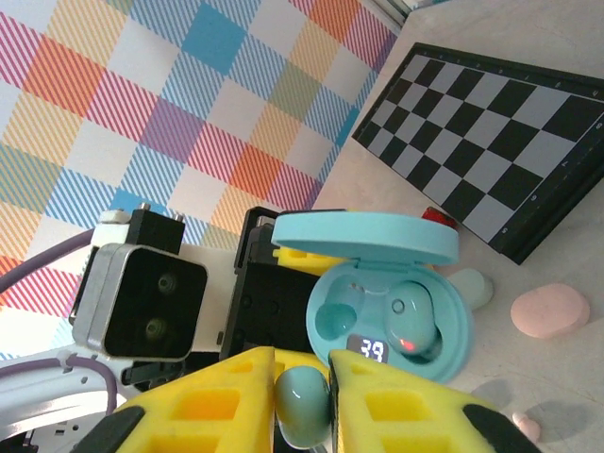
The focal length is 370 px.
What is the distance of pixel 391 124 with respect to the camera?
574 millimetres

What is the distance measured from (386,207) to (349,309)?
462 mm

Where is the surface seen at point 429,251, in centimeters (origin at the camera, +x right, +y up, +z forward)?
(3.4, -0.6, 9.4)

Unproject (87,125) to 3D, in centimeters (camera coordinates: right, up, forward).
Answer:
(-34.2, 16.7, 59.9)

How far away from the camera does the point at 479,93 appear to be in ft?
1.482

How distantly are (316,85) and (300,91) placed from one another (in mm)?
38

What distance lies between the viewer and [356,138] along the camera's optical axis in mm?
636

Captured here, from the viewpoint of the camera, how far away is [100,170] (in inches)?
24.65

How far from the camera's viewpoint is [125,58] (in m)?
0.594

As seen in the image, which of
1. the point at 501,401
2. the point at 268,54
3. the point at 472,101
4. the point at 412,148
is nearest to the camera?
the point at 501,401

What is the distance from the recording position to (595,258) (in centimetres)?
33.1

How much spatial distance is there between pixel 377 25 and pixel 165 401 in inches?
33.47

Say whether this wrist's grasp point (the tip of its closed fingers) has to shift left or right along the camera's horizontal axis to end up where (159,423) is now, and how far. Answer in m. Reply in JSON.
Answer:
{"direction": "left", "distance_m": 0.024}

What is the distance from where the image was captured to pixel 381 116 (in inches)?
23.59

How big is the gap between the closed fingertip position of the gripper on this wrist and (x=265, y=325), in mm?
89

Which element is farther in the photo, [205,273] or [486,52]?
[486,52]

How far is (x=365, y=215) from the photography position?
0.099m

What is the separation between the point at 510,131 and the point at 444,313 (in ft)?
1.210

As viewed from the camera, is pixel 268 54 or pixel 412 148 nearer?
pixel 412 148

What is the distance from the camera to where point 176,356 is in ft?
0.491

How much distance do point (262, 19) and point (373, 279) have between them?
67.1cm

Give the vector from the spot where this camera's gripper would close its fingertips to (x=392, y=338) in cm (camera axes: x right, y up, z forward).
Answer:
(2.8, 0.1, 2.1)

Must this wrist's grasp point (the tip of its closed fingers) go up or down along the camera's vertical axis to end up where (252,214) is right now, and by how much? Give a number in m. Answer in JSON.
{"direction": "up", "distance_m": 0.042}

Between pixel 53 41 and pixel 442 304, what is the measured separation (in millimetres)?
672

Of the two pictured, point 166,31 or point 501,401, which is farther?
point 166,31

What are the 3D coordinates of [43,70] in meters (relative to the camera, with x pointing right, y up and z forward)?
(-0.383, 0.238, 0.555)

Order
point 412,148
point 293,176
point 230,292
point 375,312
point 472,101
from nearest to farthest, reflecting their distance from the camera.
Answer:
1. point 375,312
2. point 230,292
3. point 472,101
4. point 412,148
5. point 293,176
